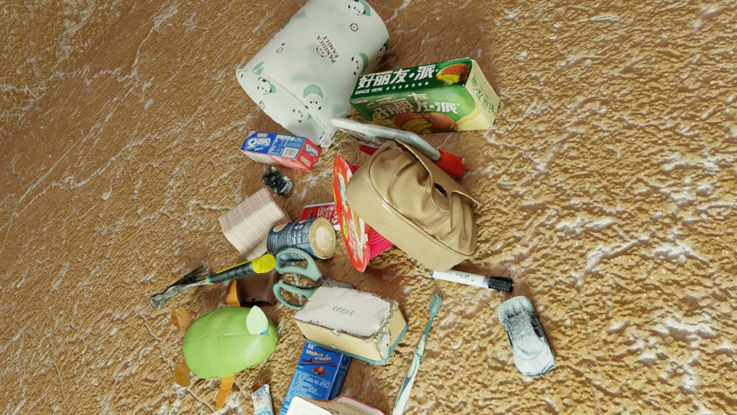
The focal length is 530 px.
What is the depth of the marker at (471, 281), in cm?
76.2
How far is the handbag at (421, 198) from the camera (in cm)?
75.7
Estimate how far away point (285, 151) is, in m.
1.125
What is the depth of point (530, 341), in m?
0.657
